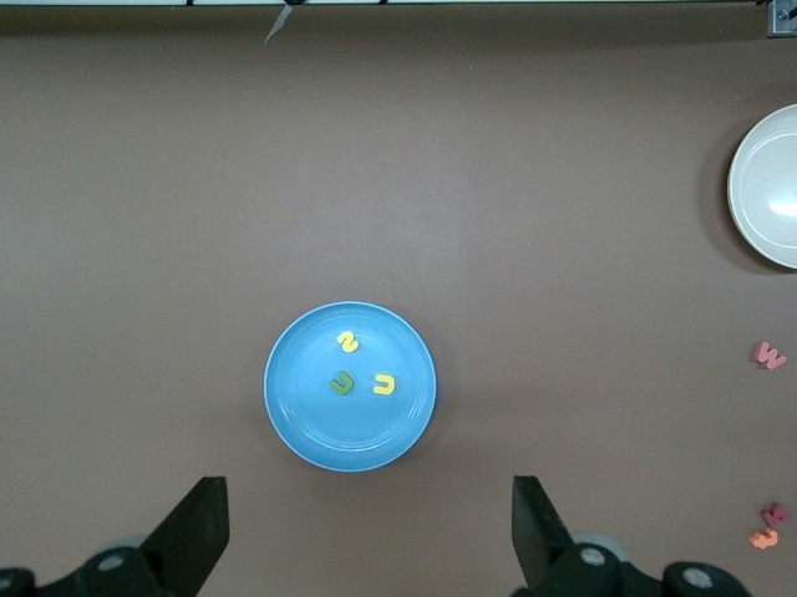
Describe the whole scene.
A blue plate holding small yellow and green letter-like pieces sits on a plain grey-brown surface. A white dish is partly in view at the right edge, with a few pink and orange pieces lying below it. Two dark gripper fingers reach in from the bottom.
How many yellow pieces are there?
There are two yellow pieces.
How far the fingers are from the blue plate near (311, 423)?
About 16.8 inches.
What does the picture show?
It shows a robot gripper's view of a plain surface with a blue plate, a white dish and some small colourful letter-shaped pieces.
